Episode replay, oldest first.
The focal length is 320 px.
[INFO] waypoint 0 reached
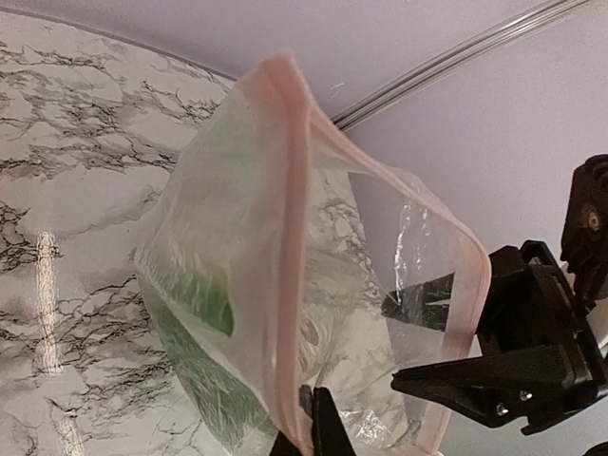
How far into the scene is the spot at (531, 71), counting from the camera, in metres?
About 0.480m.
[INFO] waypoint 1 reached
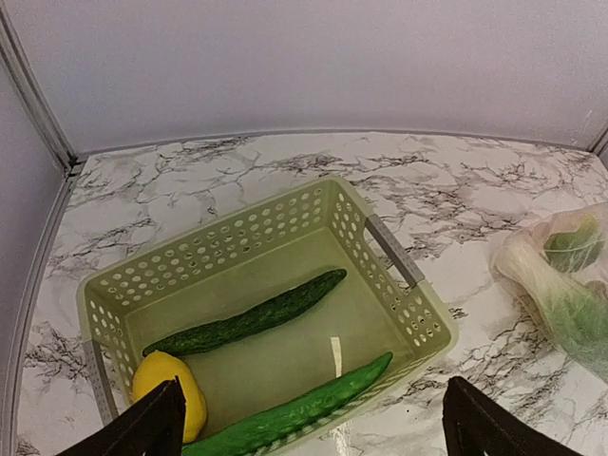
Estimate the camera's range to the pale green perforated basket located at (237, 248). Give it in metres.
About 0.339m.
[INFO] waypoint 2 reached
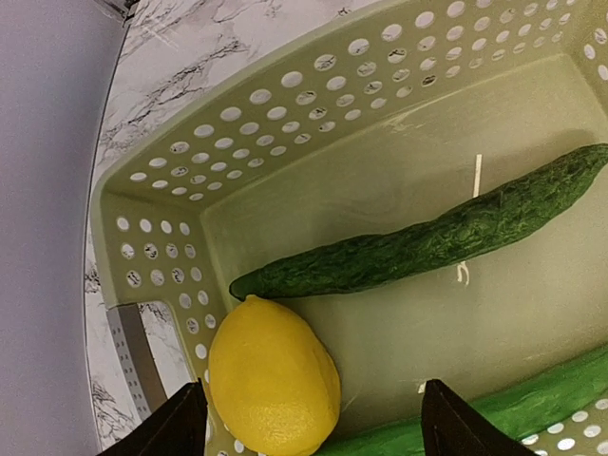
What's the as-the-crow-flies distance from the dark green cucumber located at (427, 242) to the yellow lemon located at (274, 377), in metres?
About 0.091m.
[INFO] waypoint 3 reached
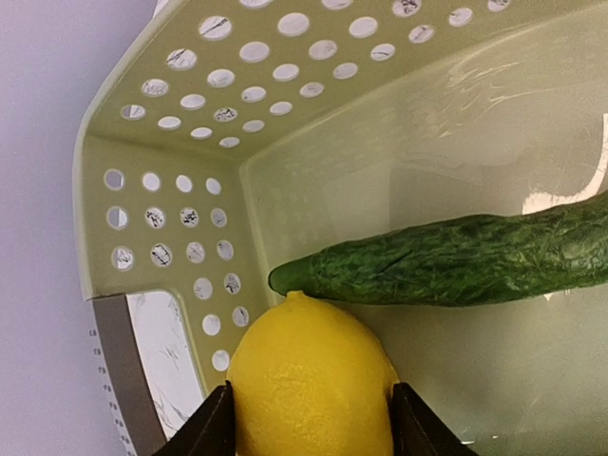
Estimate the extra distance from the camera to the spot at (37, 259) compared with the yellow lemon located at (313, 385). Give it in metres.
About 0.158m.
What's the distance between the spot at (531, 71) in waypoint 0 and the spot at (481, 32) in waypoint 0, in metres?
About 0.133m.
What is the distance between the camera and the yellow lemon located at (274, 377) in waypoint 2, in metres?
About 0.133m.
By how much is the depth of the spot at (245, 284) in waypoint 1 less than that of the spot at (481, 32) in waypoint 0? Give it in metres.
0.167m.
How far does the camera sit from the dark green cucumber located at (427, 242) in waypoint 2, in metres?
About 0.136m.
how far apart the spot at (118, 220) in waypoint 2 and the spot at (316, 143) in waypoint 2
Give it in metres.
About 0.116m.
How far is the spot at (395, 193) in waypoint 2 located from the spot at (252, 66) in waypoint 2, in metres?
About 0.099m.
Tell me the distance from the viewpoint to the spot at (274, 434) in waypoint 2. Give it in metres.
About 0.131m.
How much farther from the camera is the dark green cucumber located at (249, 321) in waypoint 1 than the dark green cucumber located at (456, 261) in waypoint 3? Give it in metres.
0.216m.
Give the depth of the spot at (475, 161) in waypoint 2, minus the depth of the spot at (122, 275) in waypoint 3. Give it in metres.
0.059m.
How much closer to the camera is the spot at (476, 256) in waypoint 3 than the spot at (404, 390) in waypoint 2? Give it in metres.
0.081m.
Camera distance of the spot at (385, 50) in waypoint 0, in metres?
About 0.551m.
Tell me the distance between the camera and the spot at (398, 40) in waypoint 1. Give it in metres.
About 0.403m.
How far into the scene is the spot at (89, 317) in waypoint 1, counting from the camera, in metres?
About 0.238m.
